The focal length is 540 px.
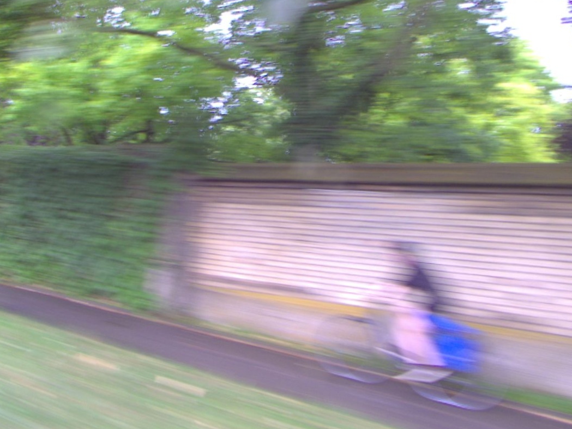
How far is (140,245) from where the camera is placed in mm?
8513

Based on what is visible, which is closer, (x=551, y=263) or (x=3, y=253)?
(x=551, y=263)

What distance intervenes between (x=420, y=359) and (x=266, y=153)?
20518 mm

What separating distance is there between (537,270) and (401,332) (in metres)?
1.73

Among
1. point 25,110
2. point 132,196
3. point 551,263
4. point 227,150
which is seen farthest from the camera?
point 227,150

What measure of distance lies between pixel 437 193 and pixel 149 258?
4.40 m

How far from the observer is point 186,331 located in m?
7.53

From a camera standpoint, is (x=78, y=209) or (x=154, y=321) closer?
(x=154, y=321)

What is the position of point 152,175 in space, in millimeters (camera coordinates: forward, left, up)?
(8573, 2177, 606)

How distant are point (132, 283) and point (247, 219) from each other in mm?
2196

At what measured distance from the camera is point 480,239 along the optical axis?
6.74m

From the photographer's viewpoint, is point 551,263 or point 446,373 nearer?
point 446,373

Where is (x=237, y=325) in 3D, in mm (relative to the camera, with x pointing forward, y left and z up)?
(7779, 719, -1554)

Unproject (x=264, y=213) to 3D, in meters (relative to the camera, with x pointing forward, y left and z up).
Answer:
(7.88, 0.33, 0.01)

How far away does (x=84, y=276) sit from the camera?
30.0 feet

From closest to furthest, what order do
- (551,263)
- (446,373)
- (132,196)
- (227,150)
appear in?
(446,373)
(551,263)
(132,196)
(227,150)

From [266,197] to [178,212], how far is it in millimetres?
1446

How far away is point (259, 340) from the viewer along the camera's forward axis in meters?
7.30

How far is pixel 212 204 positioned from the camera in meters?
8.26

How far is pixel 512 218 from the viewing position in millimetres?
6616

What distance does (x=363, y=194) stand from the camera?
7.36 metres

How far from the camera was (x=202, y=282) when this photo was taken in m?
8.22

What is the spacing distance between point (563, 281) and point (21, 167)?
8.86 meters
